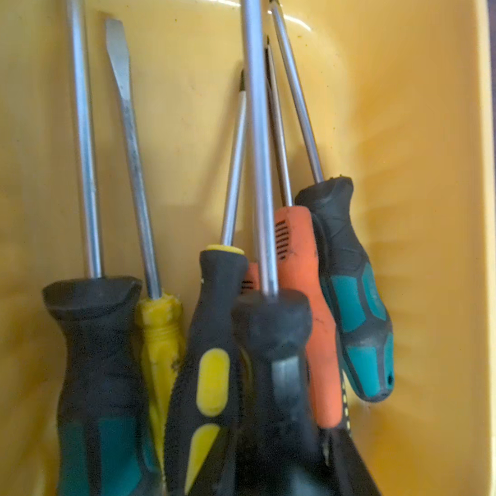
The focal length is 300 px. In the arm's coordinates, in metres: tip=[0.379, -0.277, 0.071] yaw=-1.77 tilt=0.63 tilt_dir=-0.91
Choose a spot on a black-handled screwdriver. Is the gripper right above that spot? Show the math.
Black-handled screwdriver: at (108, 465)
Where the gripper would land: (282, 432)
Error right in the image ≈ -0.050 m
Error up in the image ≈ -0.010 m
Image right, in the arm's axes = (cos(yaw), sin(yaw)) = (cos(-1.77), sin(-1.77)) = (-0.198, -0.980)
Image up, in the arm's axes = (-sin(yaw), cos(yaw)) = (0.980, -0.198)
Move = error right × image right + error up × image up = -0.050 × (-0.198, -0.980) + (-0.010) × (0.980, -0.198) = (0.000, 0.051) m
Goal = tip + move = (0.379, -0.277) + (0.000, 0.051) = (0.379, -0.226) m
Length of the move = √(0.000² + 0.051²) = 0.051 m
Lined up (within 0.02 m)? 0.051 ≥ 0.02, so no
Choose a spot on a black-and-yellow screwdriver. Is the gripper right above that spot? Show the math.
Black-and-yellow screwdriver: at (205, 397)
Where the gripper would land: (282, 432)
Error right in the image ≈ -0.022 m
Error up in the image ≈ 0.010 m
Image right, in the arm's axes = (cos(yaw), sin(yaw)) = (cos(-1.77), sin(-1.77)) = (-0.198, -0.980)
Image up, in the arm's axes = (-sin(yaw), cos(yaw)) = (0.980, -0.198)
Move = error right × image right + error up × image up = -0.022 × (-0.198, -0.980) + 0.010 × (0.980, -0.198) = (0.014, 0.020) m
Goal = tip + move = (0.379, -0.277) + (0.014, 0.020) = (0.393, -0.257) m
Length of the move = √(0.014² + 0.020²) = 0.024 m
Lined up (within 0.02 m)? 0.024 ≥ 0.02, so no
